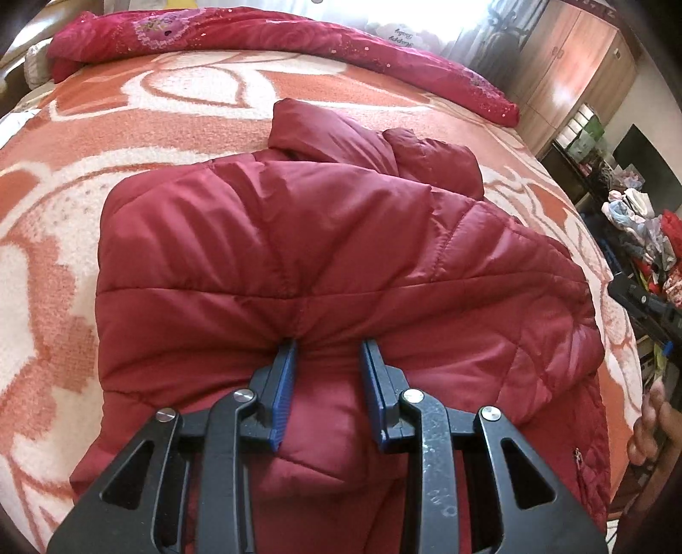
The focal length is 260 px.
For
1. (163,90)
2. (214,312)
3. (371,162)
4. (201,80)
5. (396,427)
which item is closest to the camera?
(396,427)

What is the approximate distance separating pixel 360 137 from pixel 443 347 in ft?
0.659

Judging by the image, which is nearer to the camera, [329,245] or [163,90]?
[329,245]

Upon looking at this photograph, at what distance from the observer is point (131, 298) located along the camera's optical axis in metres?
0.087

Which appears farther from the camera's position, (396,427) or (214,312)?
(214,312)

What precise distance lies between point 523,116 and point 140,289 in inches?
95.86

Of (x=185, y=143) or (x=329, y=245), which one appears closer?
(x=329, y=245)

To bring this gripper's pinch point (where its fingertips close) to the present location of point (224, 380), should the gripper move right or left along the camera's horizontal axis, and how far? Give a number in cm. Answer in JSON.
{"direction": "left", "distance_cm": 4.4}

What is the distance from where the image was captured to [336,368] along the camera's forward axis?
115 mm

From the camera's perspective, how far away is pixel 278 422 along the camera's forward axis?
7.5 centimetres

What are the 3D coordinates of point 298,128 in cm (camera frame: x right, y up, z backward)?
(-2.7, 13.6, -20.9)

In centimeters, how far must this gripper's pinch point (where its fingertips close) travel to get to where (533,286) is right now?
14.1

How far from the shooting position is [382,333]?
0.390 ft

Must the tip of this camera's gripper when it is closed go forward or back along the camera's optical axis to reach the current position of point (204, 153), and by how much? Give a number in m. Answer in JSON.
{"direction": "forward", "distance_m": 0.100}

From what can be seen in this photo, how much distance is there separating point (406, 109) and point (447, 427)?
569mm

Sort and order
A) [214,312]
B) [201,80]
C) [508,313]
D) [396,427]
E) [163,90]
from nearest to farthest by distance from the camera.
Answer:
[396,427] → [214,312] → [508,313] → [163,90] → [201,80]

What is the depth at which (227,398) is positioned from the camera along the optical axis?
0.075 meters

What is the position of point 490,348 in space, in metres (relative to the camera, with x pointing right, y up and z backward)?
(0.090, -0.038, -0.121)

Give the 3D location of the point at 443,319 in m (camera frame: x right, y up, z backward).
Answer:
(0.060, -0.021, -0.125)

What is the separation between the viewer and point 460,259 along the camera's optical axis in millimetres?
126

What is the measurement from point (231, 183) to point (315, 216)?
42mm

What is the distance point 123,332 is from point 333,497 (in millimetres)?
113

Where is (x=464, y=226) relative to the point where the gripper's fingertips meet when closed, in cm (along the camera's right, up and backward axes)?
(7.9, 6.5, -0.5)

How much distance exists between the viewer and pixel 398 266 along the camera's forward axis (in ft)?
0.393

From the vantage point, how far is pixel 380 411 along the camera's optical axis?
0.073m

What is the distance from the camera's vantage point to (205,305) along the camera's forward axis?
3.77 inches

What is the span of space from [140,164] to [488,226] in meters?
0.314
